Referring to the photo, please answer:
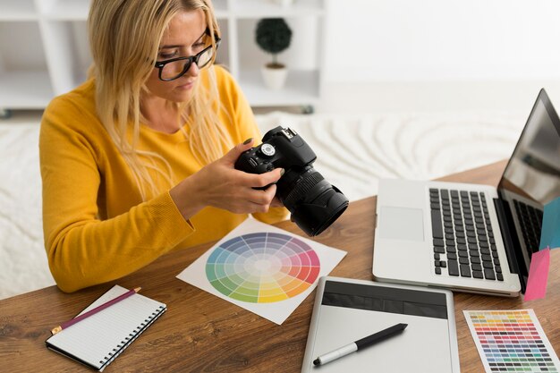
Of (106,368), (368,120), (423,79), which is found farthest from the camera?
(423,79)

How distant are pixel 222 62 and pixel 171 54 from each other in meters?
1.88

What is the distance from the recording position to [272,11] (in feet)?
8.38

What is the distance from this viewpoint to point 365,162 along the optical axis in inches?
94.7

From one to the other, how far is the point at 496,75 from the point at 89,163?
9.15 feet

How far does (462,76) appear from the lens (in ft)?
10.6

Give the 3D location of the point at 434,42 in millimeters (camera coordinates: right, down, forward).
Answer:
(893, -834, 3145)

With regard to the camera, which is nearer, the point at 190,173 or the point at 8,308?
the point at 8,308

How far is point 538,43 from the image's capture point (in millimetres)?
3197

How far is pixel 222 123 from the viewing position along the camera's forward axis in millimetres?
1313

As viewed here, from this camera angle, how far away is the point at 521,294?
0.94 metres

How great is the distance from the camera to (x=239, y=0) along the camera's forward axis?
8.72 feet

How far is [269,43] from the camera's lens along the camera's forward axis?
8.84 feet

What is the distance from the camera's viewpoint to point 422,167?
2.35 m

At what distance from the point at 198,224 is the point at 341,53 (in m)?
2.16

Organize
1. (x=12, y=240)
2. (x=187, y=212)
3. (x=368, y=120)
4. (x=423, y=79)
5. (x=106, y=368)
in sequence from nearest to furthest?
(x=106, y=368) → (x=187, y=212) → (x=12, y=240) → (x=368, y=120) → (x=423, y=79)

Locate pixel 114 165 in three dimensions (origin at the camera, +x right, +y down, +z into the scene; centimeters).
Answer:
(-35, -5, 115)

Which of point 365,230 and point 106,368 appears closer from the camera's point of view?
point 106,368

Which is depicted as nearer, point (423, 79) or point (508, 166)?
point (508, 166)

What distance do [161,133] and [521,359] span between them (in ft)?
2.73

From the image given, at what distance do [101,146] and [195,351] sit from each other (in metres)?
0.50

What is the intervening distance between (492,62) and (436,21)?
0.45 meters

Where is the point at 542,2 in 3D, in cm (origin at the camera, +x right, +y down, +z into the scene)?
(149, -104, 308)
